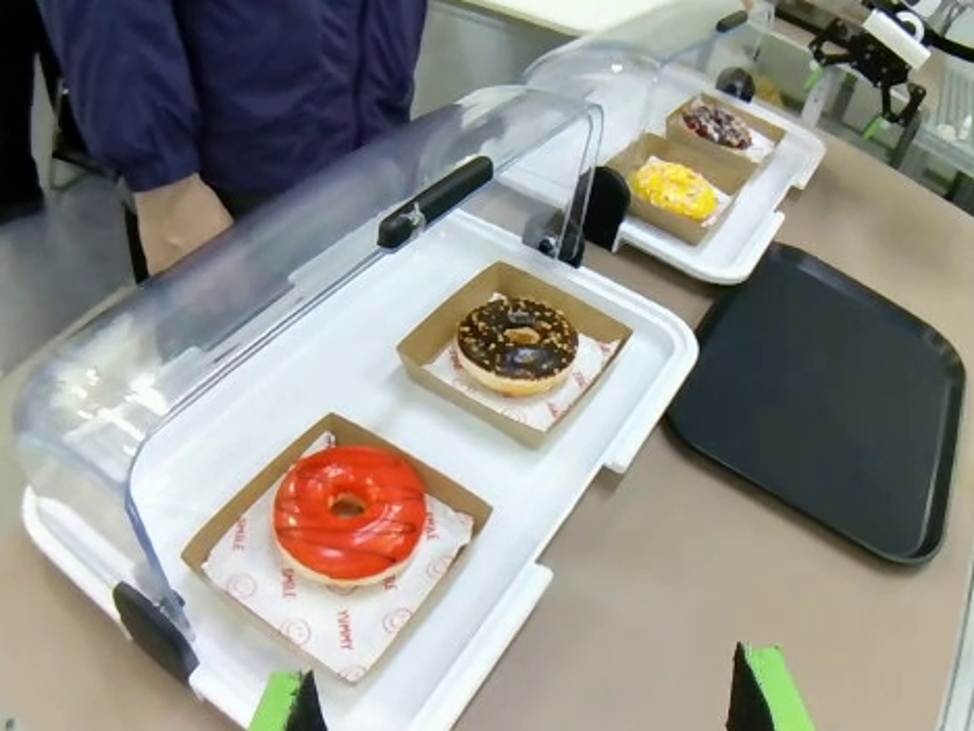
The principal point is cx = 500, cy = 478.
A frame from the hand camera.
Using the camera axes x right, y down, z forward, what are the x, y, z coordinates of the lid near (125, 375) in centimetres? -17.5, -4.8, 32.1
